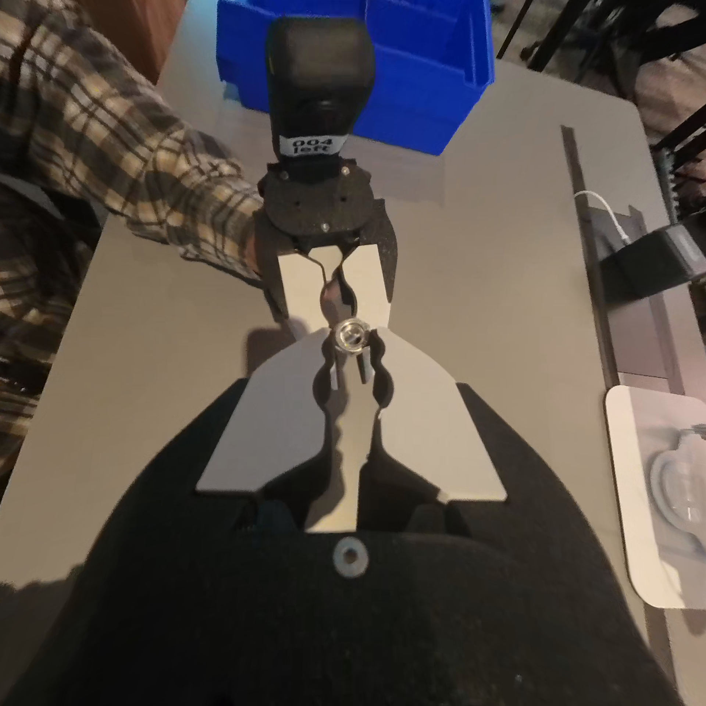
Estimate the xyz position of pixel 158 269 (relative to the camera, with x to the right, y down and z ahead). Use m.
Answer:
(-0.193, -0.083, 0.294)

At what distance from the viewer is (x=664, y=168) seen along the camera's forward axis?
5.612 ft

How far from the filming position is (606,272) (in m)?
0.415

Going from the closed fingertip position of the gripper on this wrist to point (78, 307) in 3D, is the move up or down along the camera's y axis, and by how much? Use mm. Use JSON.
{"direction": "up", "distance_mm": 32}

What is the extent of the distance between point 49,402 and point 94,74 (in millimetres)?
275

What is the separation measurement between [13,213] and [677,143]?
9.610 feet

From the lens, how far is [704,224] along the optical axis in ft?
5.643

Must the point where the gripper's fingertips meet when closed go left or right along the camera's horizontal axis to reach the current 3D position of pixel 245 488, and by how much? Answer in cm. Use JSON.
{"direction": "left", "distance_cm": 2.3}

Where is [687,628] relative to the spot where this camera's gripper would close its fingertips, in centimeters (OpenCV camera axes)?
(34.0, 29.0, 15.8)

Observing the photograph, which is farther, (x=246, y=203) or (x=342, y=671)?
(x=246, y=203)

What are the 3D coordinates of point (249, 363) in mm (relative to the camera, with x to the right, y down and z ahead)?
(-100, 10, 288)

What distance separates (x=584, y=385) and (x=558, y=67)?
2506mm

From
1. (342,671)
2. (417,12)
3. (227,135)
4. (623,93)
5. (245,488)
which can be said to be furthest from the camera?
(623,93)

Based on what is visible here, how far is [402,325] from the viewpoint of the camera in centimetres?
33.2

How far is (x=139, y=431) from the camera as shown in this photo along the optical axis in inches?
10.00

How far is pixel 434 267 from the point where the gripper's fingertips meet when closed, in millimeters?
257

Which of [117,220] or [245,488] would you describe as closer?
[245,488]

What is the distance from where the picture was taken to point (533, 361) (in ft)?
1.157

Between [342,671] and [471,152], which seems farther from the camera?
[471,152]

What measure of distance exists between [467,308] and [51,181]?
45.8 cm

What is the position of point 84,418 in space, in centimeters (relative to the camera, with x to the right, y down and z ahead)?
(-22.5, 5.5, 24.8)

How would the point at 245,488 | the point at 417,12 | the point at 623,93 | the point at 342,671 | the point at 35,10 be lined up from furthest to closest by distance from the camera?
the point at 623,93 > the point at 417,12 > the point at 35,10 > the point at 245,488 > the point at 342,671

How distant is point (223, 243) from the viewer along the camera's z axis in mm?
252

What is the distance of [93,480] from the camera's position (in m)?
0.239

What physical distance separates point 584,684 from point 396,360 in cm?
7.9

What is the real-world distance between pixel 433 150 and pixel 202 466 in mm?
471

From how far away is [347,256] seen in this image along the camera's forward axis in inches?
7.69
